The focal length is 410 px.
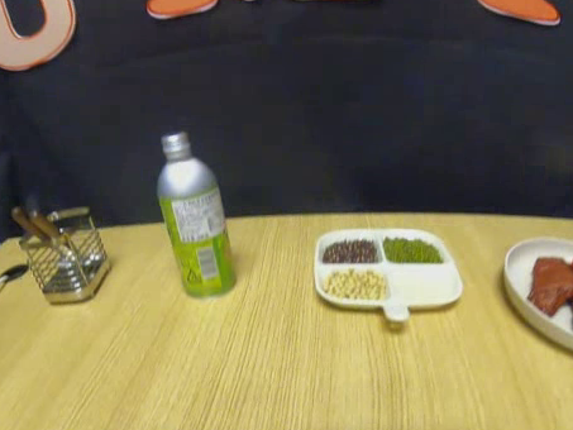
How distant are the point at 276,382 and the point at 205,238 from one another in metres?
0.184

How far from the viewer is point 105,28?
62.8 cm

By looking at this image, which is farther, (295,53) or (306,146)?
(306,146)

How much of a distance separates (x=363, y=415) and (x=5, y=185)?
39.99 inches

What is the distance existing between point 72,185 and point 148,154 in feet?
0.777

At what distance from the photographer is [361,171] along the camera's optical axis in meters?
0.669

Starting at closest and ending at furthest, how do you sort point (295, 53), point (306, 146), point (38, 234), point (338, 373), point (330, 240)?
point (338, 373)
point (38, 234)
point (330, 240)
point (295, 53)
point (306, 146)

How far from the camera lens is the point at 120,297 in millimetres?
473

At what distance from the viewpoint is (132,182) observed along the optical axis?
790 mm

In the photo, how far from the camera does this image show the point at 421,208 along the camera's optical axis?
670 millimetres

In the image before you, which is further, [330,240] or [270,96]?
[270,96]

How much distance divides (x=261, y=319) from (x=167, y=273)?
0.572 feet

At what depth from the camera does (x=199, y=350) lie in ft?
1.212

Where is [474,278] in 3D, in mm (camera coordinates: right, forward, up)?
(221, 444, -70)

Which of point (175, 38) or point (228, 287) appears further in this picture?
point (175, 38)

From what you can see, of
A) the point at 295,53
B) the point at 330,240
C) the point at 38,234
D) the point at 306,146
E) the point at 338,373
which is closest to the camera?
the point at 338,373

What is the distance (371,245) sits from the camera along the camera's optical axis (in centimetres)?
51.1

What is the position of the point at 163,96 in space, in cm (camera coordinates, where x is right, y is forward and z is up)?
(-19.7, 68.0, 24.5)

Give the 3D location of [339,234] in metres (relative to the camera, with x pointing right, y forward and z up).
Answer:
(0.070, 0.546, -0.027)

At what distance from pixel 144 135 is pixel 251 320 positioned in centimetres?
48.7

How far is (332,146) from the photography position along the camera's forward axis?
2.170ft

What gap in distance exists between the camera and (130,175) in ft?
2.568

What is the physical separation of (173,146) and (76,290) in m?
0.246
